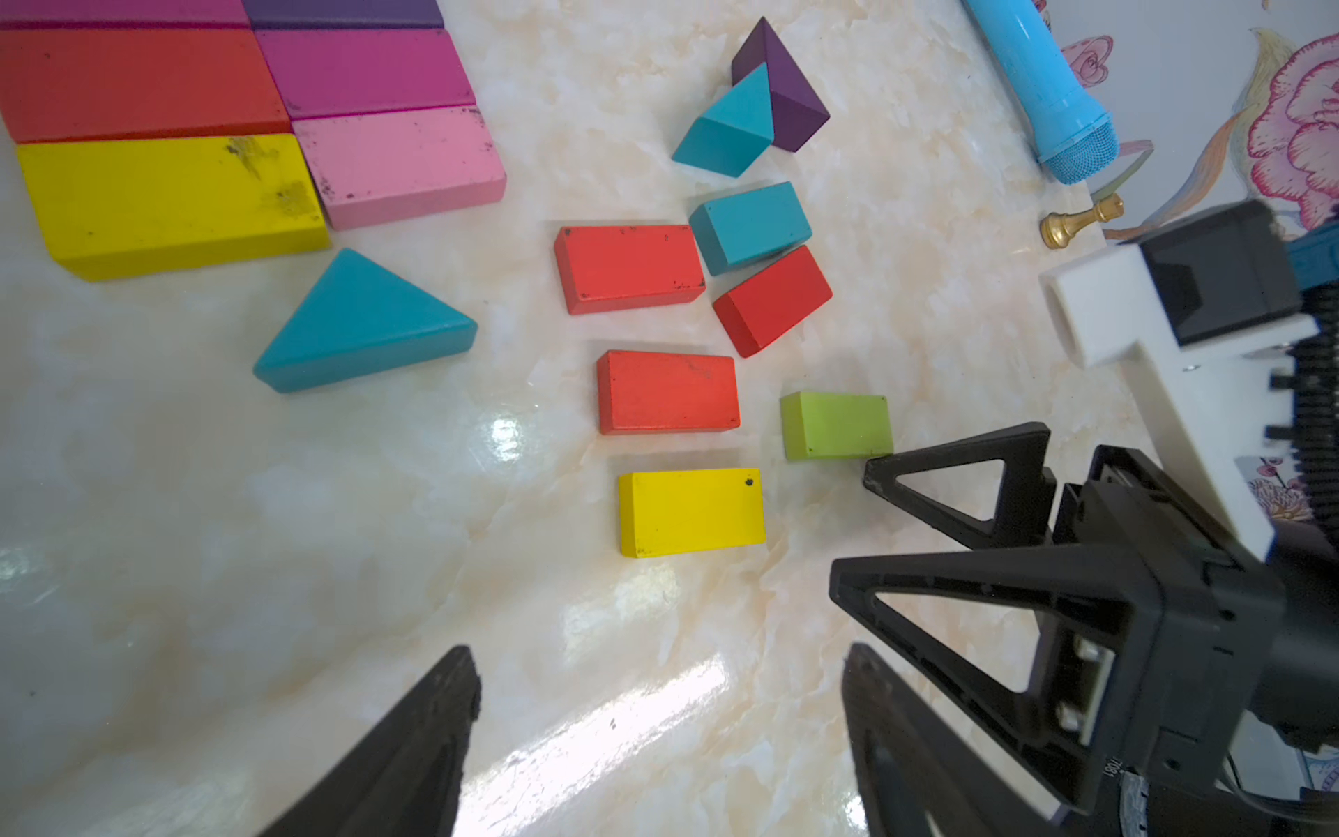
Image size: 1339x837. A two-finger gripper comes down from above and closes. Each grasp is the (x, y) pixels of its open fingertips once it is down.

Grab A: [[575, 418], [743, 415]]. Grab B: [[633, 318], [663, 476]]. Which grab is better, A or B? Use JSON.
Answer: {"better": "A", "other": "blocked"}

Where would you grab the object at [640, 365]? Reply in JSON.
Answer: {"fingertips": [[571, 347], [748, 432]]}

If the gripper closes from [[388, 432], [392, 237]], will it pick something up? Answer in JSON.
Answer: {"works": true}

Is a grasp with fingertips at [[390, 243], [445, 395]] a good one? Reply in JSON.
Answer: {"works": true}

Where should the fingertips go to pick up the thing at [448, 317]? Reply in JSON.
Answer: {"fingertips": [[339, 246], [404, 407]]}

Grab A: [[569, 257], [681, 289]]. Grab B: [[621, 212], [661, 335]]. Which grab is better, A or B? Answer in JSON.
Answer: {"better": "B", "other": "too_narrow"}

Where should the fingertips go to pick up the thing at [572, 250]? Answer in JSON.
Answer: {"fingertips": [[614, 214], [642, 336]]}

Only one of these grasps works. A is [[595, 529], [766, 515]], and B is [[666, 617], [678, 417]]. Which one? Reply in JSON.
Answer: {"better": "A", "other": "blocked"}

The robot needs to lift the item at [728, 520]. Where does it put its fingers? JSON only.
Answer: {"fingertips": [[603, 575], [755, 453]]}

